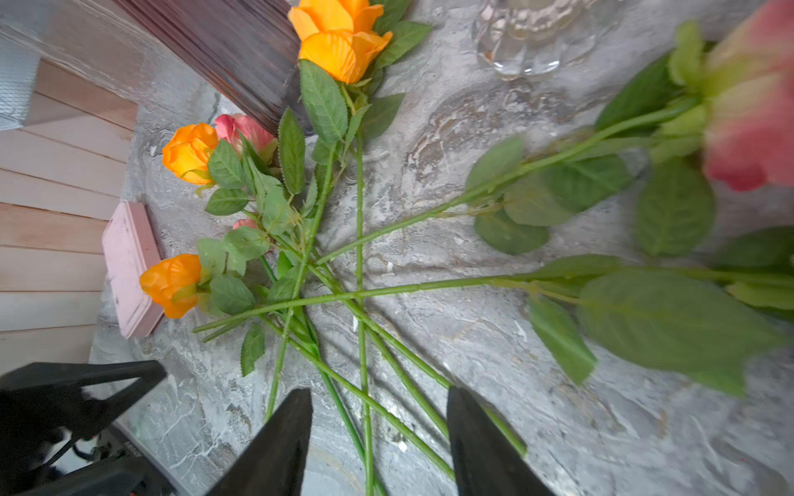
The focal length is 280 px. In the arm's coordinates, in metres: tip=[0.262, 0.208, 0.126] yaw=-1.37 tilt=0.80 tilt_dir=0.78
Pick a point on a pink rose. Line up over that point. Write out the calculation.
Pink rose: pixel (230, 125)
Where the gripper would land: (465, 349)
Offset right in the picture ≈ -0.221 m
Offset up in the picture ≈ 0.199 m
Picture right, in the arm's axes = (cos(yaw), sin(yaw)) = (cos(-1.37), sin(-1.37)) = (0.199, -0.980)
Picture up, in the arm's axes = (-sin(yaw), cos(yaw)) = (0.980, 0.199)
Move = offset right × picture right + offset up × picture up = -0.221 × (0.199, -0.980) + 0.199 × (0.980, 0.199) = (0.151, 0.256) m
New position = tip + move = (0.262, 0.208) + (0.151, 0.256) = (0.413, 0.464) m
Distance to move = √(0.151² + 0.256²) = 0.297 m
Lined up before the move (within 0.02 m)? 0.297 ≥ 0.02, so no
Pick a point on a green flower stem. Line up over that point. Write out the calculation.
Green flower stem: pixel (666, 114)
Where the gripper would land: (465, 349)
Offset right in the picture ≈ 0.112 m
Offset up in the picture ≈ 0.119 m
Picture right, in the arm's axes = (cos(yaw), sin(yaw)) = (cos(-1.37), sin(-1.37)) = (0.199, -0.980)
Picture up, in the arm's axes = (-sin(yaw), cos(yaw)) = (0.980, 0.199)
Move = offset right × picture right + offset up × picture up = 0.112 × (0.199, -0.980) + 0.119 × (0.980, 0.199) = (0.139, -0.086) m
New position = tip + move = (0.262, 0.208) + (0.139, -0.086) = (0.401, 0.122) m
Distance to move = √(0.139² + (-0.086)²) = 0.163 m
Lined up before the move (within 0.02 m)? 0.163 ≥ 0.02, so no
